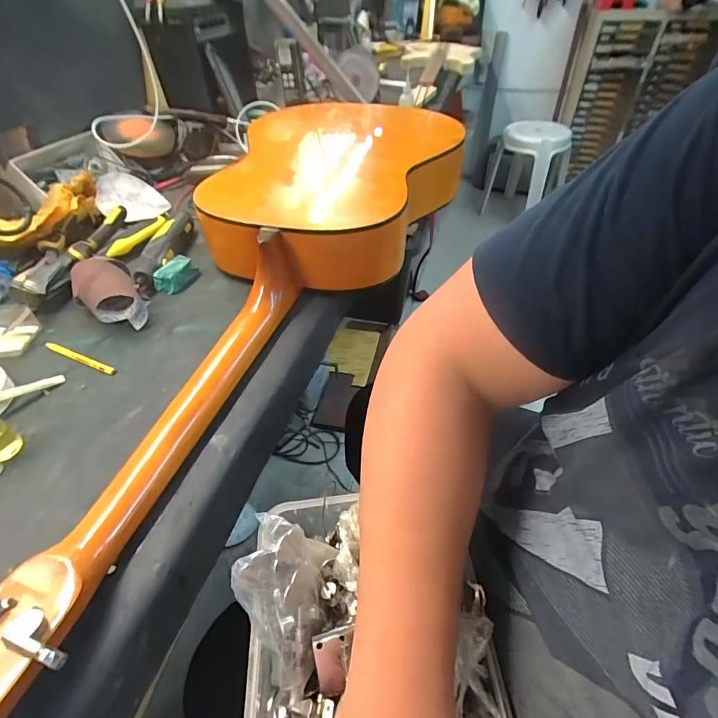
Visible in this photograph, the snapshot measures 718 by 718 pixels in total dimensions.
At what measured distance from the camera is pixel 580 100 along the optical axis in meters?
2.02

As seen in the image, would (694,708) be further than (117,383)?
No

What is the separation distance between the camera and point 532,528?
30.4cm

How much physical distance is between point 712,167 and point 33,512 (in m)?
0.49

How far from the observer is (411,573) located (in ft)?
0.88

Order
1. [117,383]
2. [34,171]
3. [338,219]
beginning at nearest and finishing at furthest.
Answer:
[117,383] → [34,171] → [338,219]

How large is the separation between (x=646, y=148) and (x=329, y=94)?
1231mm

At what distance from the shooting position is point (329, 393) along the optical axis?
4.369 ft

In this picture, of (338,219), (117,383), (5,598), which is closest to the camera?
(5,598)

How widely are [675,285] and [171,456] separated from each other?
0.36m

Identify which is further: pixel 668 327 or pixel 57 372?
pixel 57 372

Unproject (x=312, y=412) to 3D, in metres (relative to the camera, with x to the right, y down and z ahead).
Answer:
(-0.149, 0.171, 1.291)

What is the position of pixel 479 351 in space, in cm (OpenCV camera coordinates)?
(8.0, -0.5, 26.8)

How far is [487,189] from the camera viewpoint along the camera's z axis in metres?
2.41

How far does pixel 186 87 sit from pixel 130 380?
2.482ft

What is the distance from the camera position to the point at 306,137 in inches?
41.66

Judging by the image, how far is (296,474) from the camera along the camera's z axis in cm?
115.2

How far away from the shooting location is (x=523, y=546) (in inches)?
11.98

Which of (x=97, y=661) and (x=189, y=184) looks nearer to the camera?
(x=97, y=661)

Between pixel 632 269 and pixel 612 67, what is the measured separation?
245.8cm

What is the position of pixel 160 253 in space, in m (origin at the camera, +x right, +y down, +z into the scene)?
(-0.271, -0.145, 0.548)

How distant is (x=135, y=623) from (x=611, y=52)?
265.2 cm

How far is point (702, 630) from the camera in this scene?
6.77 inches
